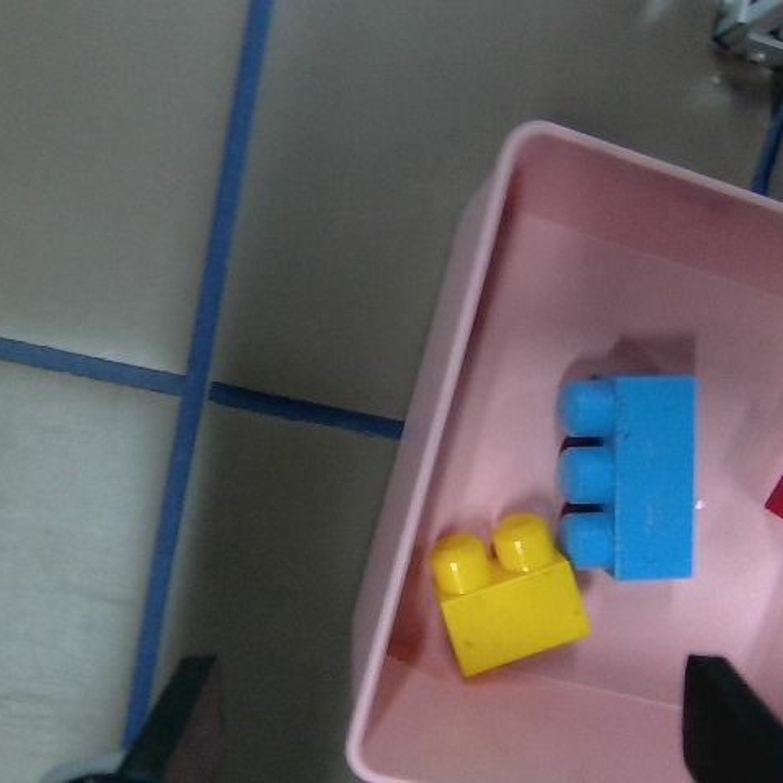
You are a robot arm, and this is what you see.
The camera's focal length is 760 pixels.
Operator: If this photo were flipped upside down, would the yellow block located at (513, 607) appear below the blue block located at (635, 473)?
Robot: no
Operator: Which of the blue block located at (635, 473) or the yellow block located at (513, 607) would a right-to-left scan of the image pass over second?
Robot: the yellow block
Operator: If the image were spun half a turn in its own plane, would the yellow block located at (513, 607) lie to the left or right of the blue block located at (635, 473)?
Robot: right
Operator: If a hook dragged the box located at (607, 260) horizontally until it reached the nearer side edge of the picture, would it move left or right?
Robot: right
